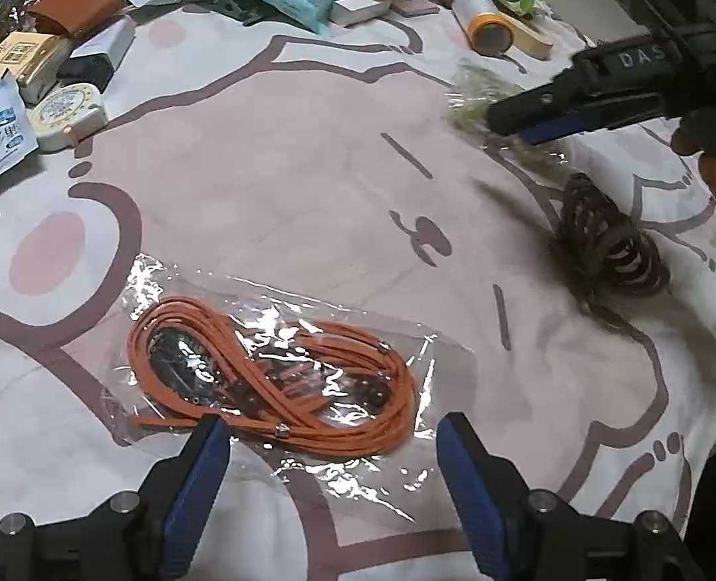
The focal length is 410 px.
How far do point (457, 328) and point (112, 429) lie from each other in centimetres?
15.8

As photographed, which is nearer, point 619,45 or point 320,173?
point 619,45

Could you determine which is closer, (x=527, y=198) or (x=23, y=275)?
(x=23, y=275)

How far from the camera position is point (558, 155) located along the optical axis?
277mm

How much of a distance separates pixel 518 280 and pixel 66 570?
8.95 inches

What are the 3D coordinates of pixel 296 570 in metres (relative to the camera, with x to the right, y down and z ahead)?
(-0.021, 0.103, 0.124)

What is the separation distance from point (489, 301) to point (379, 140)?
0.112 metres

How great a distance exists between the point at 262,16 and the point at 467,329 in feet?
0.933

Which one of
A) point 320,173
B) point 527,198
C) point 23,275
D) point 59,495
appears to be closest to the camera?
point 59,495

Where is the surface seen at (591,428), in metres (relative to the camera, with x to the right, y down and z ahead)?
(0.123, 0.069, 0.180)

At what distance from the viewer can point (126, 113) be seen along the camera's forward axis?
7.87 inches

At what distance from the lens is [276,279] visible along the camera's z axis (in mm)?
177

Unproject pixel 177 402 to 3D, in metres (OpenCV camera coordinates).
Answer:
(-0.069, 0.043, 0.143)

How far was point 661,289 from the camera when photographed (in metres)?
0.247

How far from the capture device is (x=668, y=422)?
0.192 metres

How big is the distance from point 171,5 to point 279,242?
25.5 cm

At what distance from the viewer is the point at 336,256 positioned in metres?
0.189

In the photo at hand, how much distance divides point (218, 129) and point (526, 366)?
206 mm

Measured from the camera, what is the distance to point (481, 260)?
211mm

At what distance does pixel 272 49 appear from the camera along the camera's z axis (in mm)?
252

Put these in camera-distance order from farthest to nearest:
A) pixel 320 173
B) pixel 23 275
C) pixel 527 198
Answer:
pixel 527 198 → pixel 320 173 → pixel 23 275

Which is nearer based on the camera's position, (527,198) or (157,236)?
(157,236)

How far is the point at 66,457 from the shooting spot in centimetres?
12.2
